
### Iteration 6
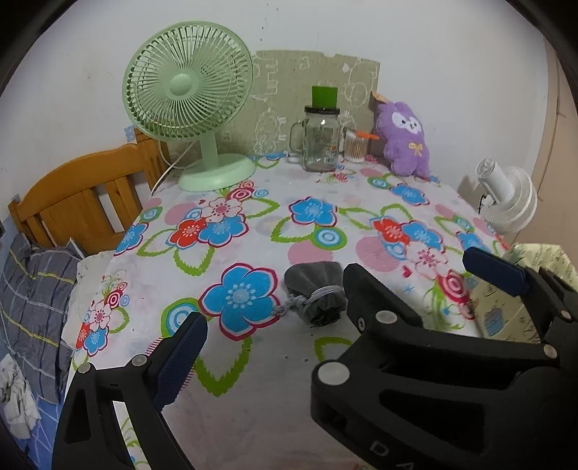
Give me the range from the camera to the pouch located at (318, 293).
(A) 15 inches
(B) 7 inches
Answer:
B
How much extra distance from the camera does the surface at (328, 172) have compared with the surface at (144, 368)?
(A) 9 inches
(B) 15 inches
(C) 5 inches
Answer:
B
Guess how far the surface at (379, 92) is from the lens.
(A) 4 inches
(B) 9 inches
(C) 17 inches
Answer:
C

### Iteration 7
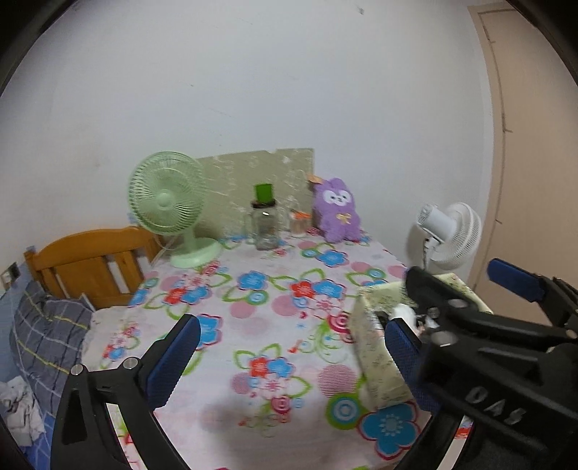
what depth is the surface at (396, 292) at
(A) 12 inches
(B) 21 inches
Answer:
A
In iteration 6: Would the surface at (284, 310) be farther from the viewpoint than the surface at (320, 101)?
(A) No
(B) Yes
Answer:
A
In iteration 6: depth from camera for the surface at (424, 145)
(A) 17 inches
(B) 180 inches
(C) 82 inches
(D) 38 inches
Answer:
A
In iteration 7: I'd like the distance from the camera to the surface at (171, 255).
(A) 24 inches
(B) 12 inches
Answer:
A
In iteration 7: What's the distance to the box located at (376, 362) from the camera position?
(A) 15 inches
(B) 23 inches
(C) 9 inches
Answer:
C
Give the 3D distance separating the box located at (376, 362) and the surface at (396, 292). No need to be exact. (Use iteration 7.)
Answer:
5 inches
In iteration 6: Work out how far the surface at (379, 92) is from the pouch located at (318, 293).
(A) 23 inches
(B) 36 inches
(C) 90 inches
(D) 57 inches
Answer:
A
